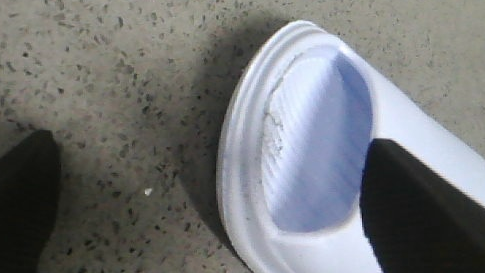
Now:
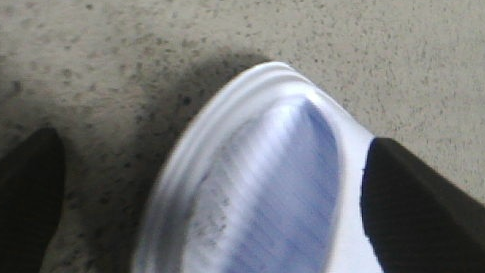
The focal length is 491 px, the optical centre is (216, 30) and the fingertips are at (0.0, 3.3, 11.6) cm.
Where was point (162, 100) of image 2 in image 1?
[220, 49]
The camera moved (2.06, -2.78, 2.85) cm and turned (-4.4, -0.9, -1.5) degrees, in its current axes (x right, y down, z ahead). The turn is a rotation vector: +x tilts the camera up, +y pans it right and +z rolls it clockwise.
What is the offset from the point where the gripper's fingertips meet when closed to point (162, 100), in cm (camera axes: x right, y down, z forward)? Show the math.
In image 1: (220, 49)
Lens distortion: small
Corrected for the turn = (220, 49) rotated by (4.4, 0.9, 1.5) degrees = (228, 11)
Disparity in y = 11 - 100 = -89 px
Pixels from centre = 11 - 30 = -19 px
Depth = (focal length × move down - pixels from centre × move ahead) / disparity = (491 × (-2.78) - (-19) × 2.85) / (-89) = (-1364.98 - (-54.15)) / (-89) = -1310.83 / (-89) = 14.7 cm
Right of the camera = (x - centre x) × depth / focal length = (162 - 216) × 14.7 / 491 = -1.6 cm
Down from the camera = (y - centre y) × depth / focal length = (100 - 30) × 14.7 / 491 = 2.1 cm
From the fingertips = (right, down, depth) - fingertips = (-1.6, 2.1, 14.7) - (0.0, 3.3, 11.6) = (-1.6, -1.2, 3.1) cm
Would closing now pinch that exact spot? no
